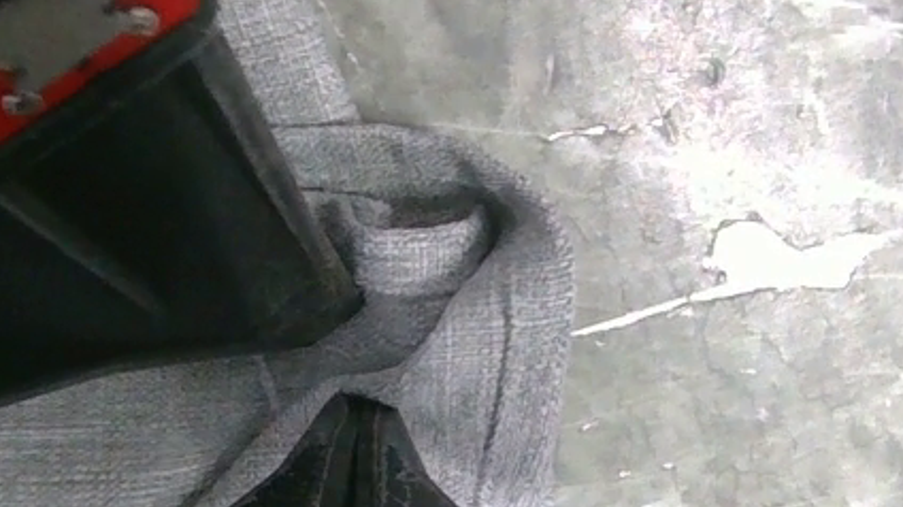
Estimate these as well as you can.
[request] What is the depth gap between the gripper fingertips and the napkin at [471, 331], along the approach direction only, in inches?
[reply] Approx. 0.6 in.
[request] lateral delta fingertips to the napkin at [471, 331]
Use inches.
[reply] Right 0.7 in.
